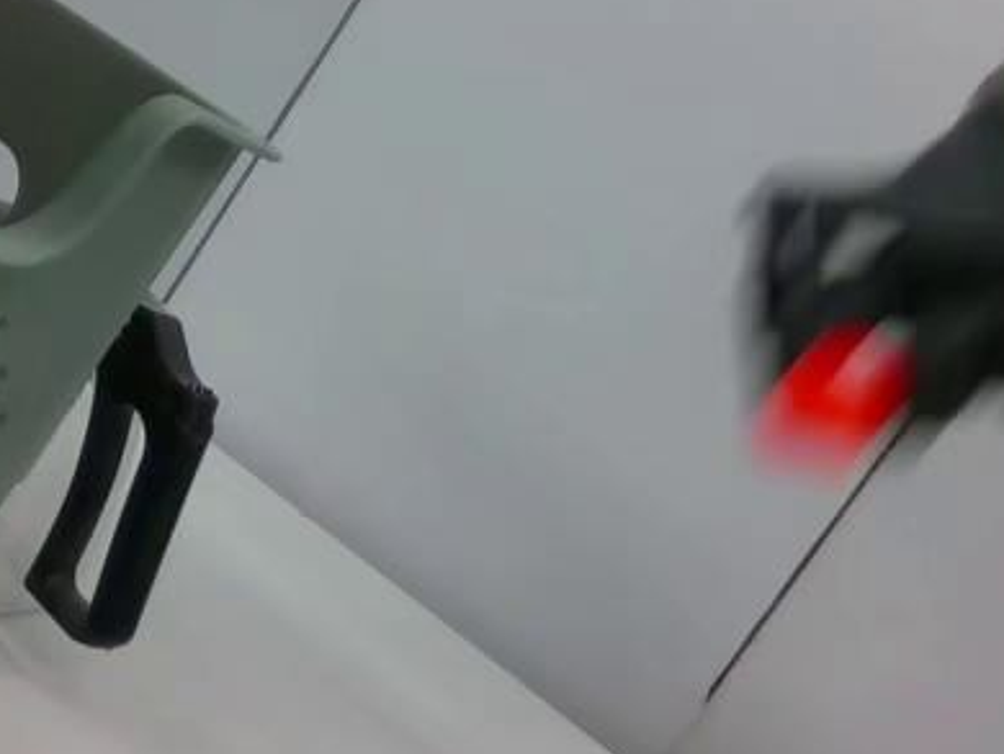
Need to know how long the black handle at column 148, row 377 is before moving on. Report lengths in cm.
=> 10.6 cm.
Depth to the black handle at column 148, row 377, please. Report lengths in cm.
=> 50.1 cm.
